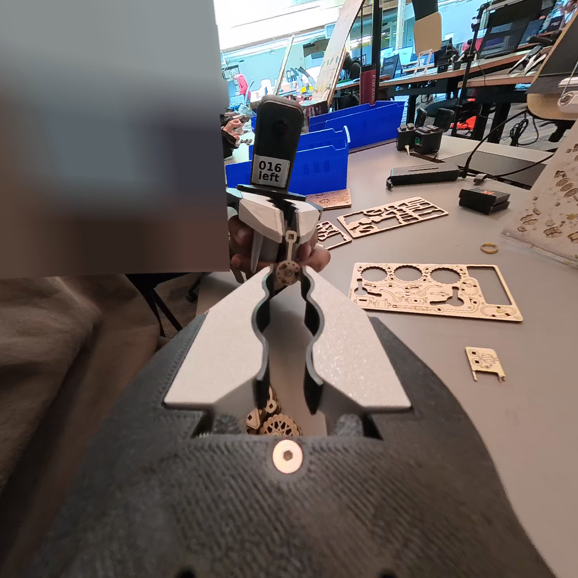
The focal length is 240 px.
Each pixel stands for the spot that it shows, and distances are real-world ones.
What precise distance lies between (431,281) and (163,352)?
30.5 cm

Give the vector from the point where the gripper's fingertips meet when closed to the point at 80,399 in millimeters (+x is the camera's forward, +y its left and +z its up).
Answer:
(48, 173, -106)

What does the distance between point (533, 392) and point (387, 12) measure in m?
6.814

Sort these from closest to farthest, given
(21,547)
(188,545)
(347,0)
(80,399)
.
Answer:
(188,545)
(21,547)
(80,399)
(347,0)

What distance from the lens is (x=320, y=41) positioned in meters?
4.549

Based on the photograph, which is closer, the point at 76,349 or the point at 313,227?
the point at 313,227

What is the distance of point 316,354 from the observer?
7.8cm

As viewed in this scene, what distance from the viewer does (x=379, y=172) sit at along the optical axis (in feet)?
2.053

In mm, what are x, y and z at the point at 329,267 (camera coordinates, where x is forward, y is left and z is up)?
(360, -61, 32)

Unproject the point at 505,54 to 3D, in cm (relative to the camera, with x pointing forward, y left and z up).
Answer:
(201.4, -180.1, 194.4)

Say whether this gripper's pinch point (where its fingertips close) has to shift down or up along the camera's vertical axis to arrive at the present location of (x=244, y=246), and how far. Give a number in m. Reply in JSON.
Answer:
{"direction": "up", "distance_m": 0.023}

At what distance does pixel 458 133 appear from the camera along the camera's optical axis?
226.2 cm

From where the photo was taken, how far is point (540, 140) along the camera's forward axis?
1.921m

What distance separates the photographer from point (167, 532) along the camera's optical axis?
0.040 m

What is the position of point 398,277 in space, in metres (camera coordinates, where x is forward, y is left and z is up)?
(0.316, -0.142, 0.015)

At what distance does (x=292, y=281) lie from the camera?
5.72 inches

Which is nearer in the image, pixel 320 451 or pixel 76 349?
pixel 320 451

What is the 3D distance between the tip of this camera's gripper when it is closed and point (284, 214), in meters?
0.075

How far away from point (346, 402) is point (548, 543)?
17.7 centimetres

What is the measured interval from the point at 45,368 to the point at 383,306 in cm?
30.8

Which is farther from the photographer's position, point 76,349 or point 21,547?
point 76,349

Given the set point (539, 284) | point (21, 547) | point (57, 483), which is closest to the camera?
point (21, 547)

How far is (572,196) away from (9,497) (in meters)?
0.540

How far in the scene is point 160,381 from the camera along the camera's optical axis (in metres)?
0.069

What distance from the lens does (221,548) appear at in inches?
1.53

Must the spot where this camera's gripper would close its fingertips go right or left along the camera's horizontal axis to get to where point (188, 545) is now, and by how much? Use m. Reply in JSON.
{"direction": "left", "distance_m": 0.016}

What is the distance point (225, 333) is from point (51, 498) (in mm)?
194
